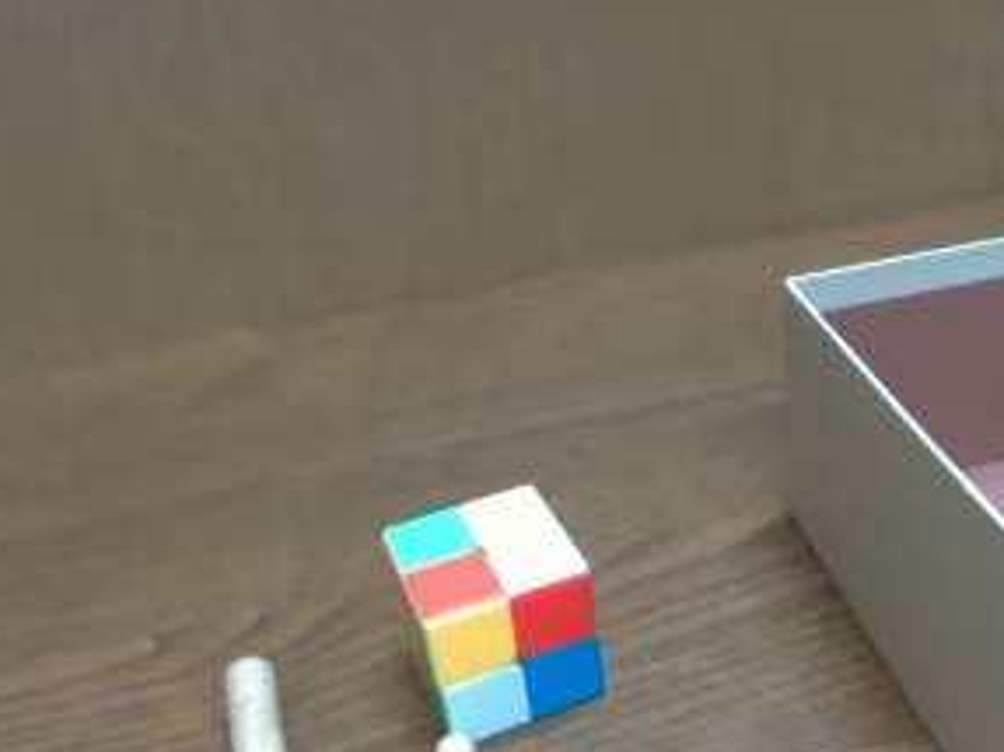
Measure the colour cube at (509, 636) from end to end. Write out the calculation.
Actual size ~ 6.7 cm
Opposite edges: (466, 505), (537, 718)
Size in the image = sqrt((537 - 466)**2 + (718 - 505)**2) = 225 px
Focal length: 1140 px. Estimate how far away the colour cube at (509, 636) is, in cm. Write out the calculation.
Depth = focal length * actual size / size in the image = 1140 * 6.7 / 225 = 33.9 cm
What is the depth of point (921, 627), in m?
0.313
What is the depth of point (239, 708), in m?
0.333
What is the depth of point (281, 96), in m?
0.544
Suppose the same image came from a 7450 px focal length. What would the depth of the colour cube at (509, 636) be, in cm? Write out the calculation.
Depth = focal length * actual size / size in the image = 7450 * 6.7 / 225 = 221.8 cm
